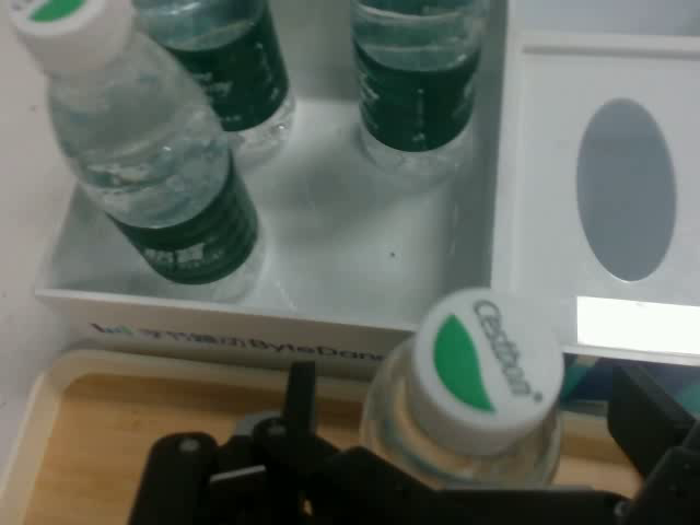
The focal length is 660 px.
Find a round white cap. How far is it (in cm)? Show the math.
Location: (487, 360)
Edges: (465, 454), (505, 295)
Apparent size = √((505 - 465)² + (454 - 295)²) = 164 px
Real size ≈ 4.1 cm
Distance from the camera = focal length × real size / apparent size = 660 × 4.1 / 164 = 16.5 cm
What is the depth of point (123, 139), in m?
0.231
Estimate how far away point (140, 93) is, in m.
0.222
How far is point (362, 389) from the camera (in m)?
0.327
